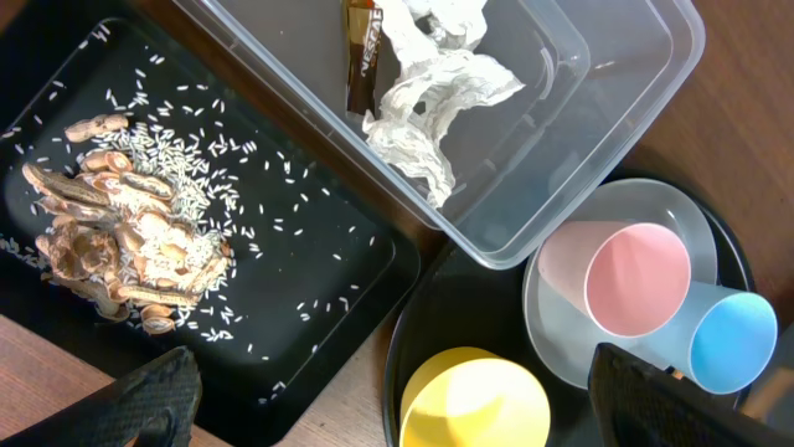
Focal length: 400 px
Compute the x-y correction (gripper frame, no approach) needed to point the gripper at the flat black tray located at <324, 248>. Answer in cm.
Move the gripper 5.6 cm left and 7.8 cm down.
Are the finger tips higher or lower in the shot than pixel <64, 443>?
The finger tips are higher in the shot.
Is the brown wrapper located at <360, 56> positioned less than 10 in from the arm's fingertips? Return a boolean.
true
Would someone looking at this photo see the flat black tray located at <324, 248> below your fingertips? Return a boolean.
False.
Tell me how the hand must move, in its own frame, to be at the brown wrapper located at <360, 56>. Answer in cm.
In the end effector's own frame, reaching the brown wrapper located at <360, 56> takes a move of 2.4 cm left, 5.6 cm up and 20.1 cm forward.
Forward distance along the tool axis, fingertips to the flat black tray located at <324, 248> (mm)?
About 195 mm.
